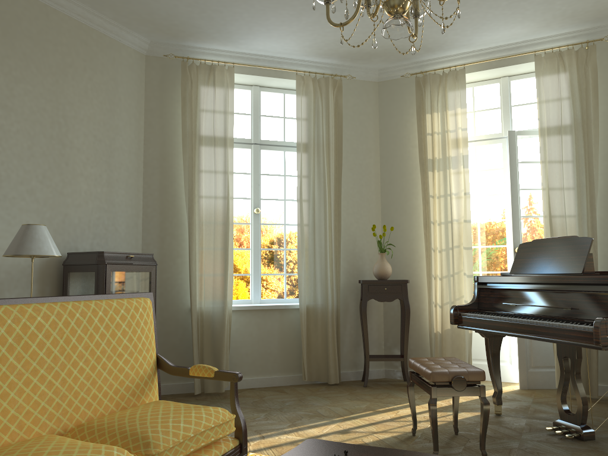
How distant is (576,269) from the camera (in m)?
3.57

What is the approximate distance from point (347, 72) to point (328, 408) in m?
3.75

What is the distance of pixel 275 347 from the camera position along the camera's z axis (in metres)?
5.67

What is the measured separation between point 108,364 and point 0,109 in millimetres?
2665

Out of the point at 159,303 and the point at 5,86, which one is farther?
the point at 159,303

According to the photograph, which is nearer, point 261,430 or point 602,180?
point 261,430

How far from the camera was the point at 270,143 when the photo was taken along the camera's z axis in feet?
20.2

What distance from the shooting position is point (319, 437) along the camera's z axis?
383cm

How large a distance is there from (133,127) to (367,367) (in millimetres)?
3462

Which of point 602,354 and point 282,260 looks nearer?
point 602,354

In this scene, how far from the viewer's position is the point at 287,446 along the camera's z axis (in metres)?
3.63

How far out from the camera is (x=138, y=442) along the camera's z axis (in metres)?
2.01

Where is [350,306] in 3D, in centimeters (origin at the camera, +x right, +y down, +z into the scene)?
(52, 89, 597)

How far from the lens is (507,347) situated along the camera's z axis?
5.74 metres

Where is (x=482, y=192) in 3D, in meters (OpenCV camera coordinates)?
(2.03, -0.40, 6.00)

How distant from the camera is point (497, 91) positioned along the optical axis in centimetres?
601

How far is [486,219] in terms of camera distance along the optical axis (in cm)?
596

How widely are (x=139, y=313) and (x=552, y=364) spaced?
14.5ft

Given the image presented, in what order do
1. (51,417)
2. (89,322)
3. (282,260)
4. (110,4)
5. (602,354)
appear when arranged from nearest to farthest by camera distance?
(51,417) < (89,322) < (110,4) < (602,354) < (282,260)

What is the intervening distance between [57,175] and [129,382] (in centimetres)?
261

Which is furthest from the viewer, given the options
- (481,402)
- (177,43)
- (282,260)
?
(282,260)

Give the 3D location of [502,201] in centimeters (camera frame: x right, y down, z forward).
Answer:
(222, -30, 590)

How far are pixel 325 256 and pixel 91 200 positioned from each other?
2.43 m
